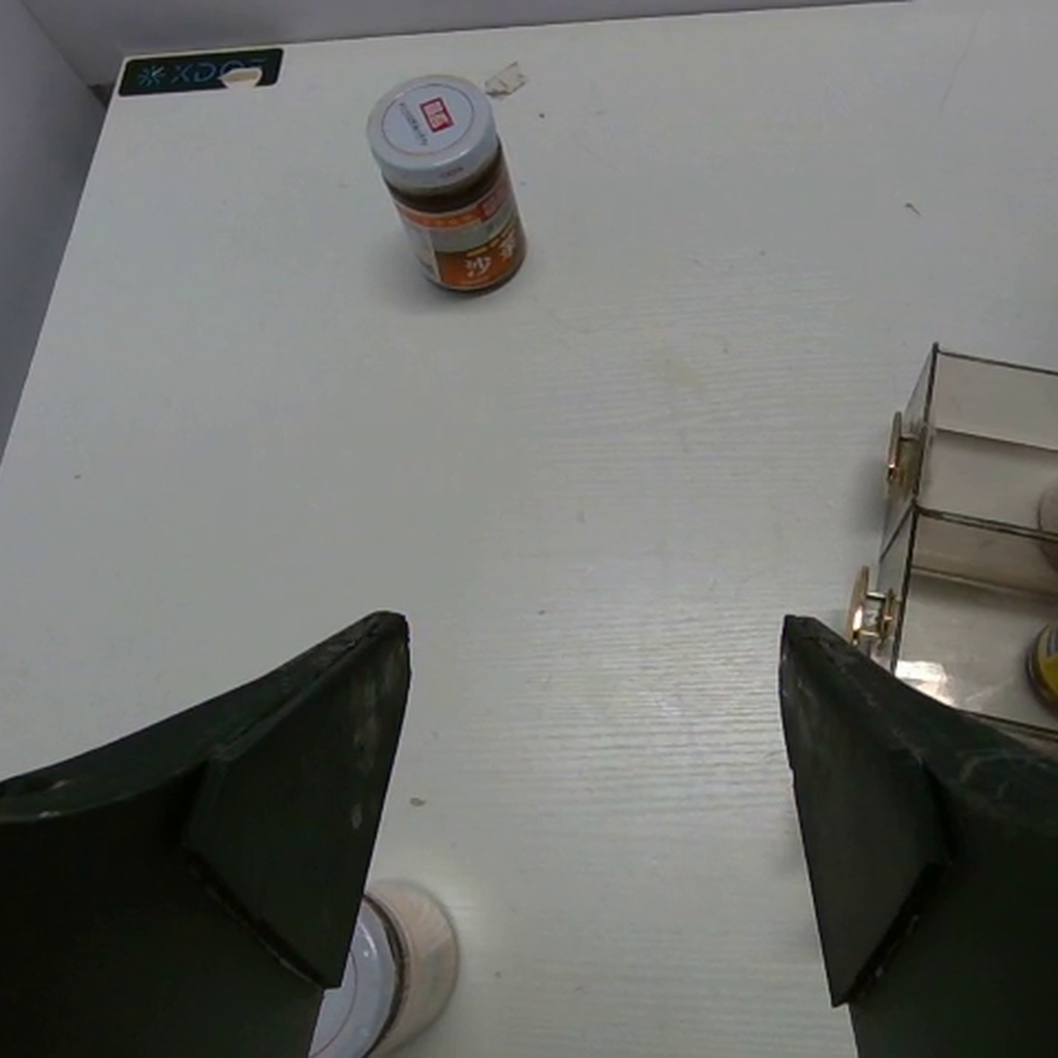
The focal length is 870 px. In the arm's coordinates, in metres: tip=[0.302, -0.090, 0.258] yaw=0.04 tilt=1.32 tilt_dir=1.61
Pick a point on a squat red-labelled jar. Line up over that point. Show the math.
Squat red-labelled jar: at (433, 137)
Where the gripper would land: (632, 816)
Gap right in the image ≈ -0.089 m
Gap up in the image ≈ 0.295 m
Image right, in the arm's axes = (cos(yaw), sin(yaw)) = (cos(0.04), sin(0.04)) = (0.999, 0.040)
Image up, in the arm's axes = (-sin(yaw), cos(yaw)) = (-0.040, 0.999)
Move = gap right * image right + gap up * image up = -0.089 * (0.999, 0.040) + 0.295 * (-0.040, 0.999) = (-0.101, 0.291) m
New position = tip + move = (0.302, -0.090) + (-0.101, 0.291) = (0.201, 0.201) m
Distance to move = sqrt((-0.101)^2 + 0.291^2) = 0.308 m
Lined up before moving (within 0.02 m)? 0.308 >= 0.02, so no
